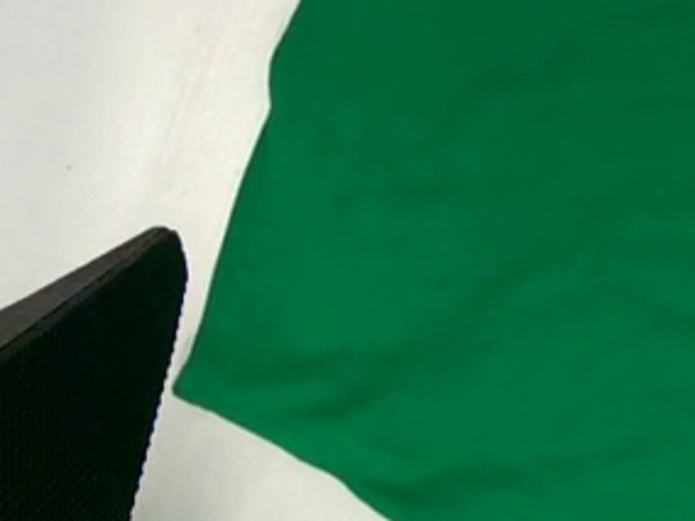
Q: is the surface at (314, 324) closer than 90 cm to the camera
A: yes
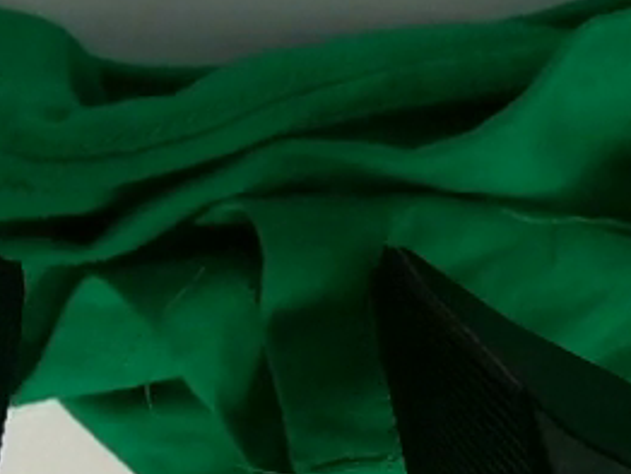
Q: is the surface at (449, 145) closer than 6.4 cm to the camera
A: no
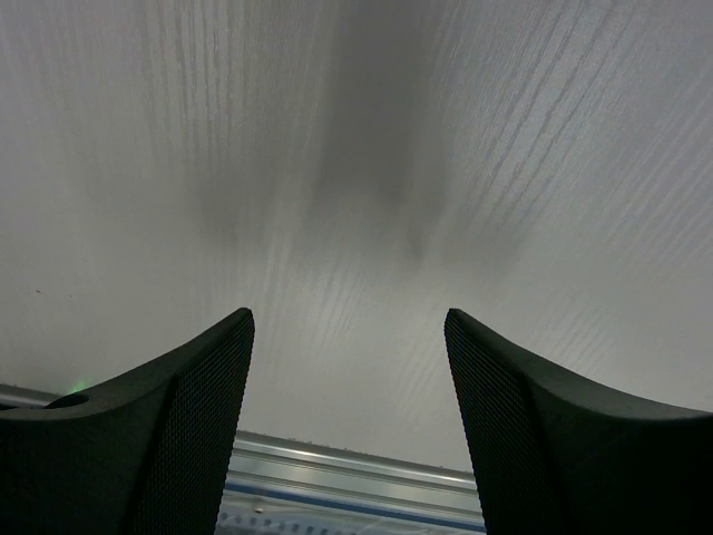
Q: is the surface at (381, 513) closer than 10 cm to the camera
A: no
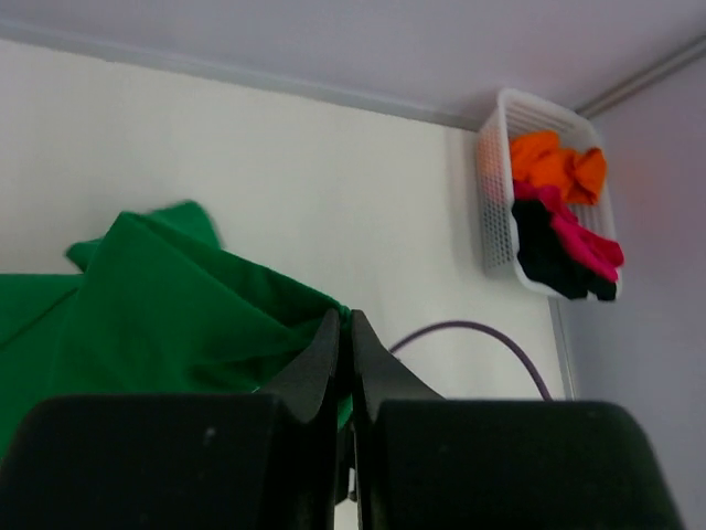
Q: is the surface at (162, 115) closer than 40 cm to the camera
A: no
